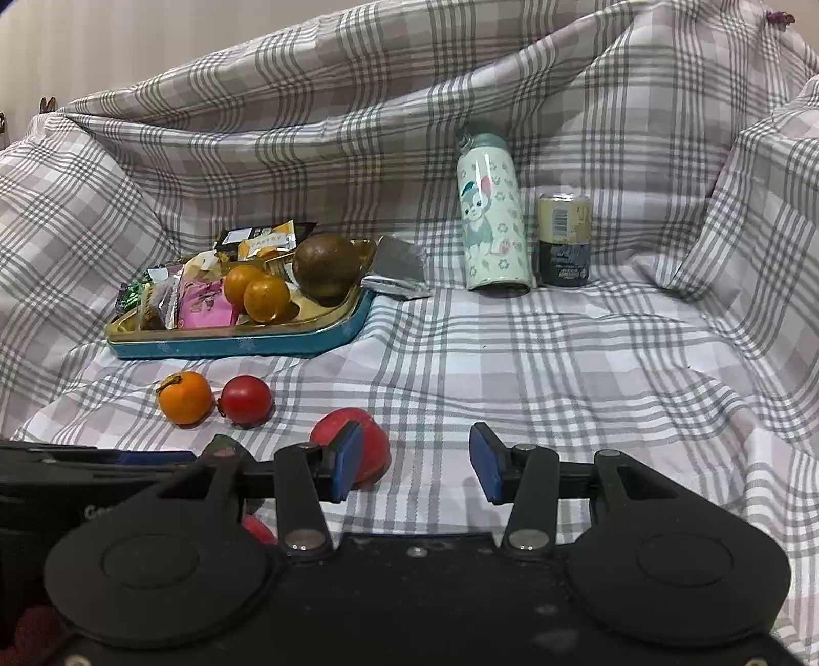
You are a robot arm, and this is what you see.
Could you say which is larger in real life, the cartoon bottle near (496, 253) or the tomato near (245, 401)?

the cartoon bottle

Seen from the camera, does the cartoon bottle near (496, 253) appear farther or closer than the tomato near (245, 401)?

farther

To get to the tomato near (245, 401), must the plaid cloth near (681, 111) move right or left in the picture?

left

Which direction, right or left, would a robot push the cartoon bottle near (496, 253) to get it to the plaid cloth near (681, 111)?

right

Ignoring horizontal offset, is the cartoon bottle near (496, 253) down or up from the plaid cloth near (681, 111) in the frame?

down

